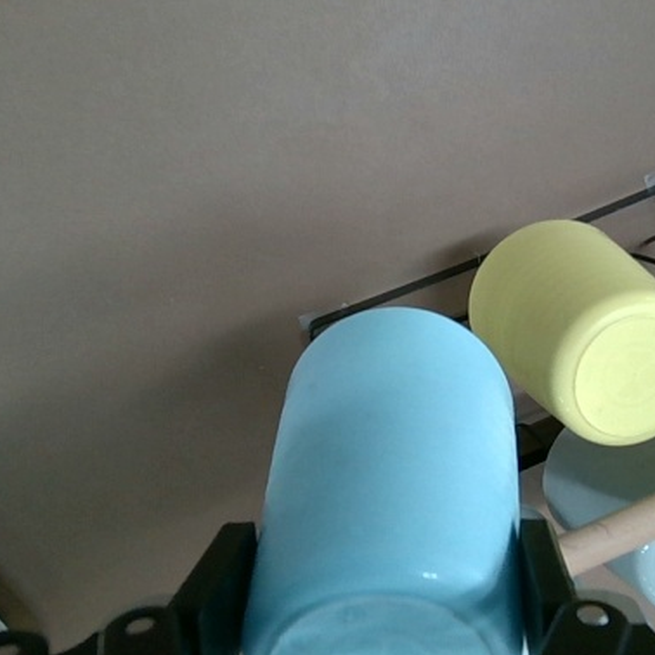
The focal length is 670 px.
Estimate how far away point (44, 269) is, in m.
0.333
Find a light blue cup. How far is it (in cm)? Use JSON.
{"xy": [383, 602], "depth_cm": 11.6}
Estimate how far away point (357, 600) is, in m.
0.116
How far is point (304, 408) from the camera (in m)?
0.169
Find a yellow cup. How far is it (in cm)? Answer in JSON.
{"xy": [595, 340], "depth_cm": 22.1}
